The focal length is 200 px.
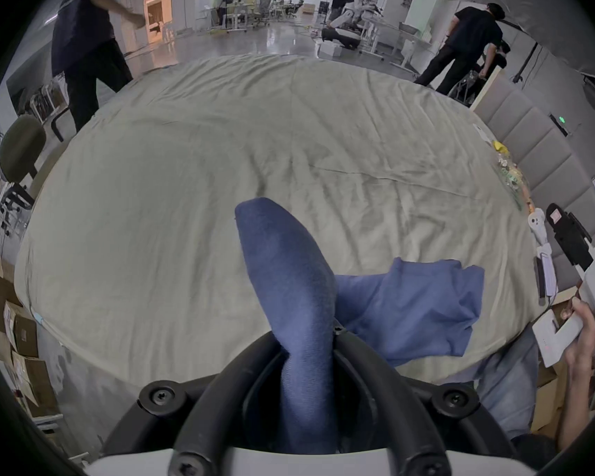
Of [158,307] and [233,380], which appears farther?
[158,307]

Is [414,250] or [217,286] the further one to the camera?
[414,250]

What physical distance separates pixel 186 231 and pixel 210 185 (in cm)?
8.6

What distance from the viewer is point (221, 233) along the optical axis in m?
0.271

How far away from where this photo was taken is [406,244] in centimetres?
29.4

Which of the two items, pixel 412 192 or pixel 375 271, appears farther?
pixel 412 192

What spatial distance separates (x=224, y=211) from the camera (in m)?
0.286

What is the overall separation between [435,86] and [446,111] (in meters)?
2.523

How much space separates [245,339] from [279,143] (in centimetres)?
34.0

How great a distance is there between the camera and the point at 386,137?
0.409 metres

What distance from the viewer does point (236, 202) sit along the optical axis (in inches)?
11.53

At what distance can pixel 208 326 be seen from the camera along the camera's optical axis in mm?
220

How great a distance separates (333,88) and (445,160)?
404 mm

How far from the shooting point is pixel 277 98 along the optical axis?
0.434m

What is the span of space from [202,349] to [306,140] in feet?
1.305

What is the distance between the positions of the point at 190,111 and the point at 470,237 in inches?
28.57

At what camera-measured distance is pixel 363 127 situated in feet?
1.359

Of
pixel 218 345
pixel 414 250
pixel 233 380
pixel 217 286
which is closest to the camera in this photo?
pixel 233 380

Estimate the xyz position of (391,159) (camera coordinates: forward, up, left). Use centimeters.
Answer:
(37.6, 17.1, -20.3)

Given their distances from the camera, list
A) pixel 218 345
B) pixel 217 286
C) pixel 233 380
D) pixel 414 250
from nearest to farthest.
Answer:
pixel 233 380
pixel 218 345
pixel 217 286
pixel 414 250

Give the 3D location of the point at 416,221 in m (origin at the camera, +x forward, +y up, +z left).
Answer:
(0.315, 0.028, -0.215)

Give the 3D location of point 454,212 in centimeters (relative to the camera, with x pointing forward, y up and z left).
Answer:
(33.9, 5.3, -34.2)

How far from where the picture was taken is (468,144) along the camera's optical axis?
488 millimetres
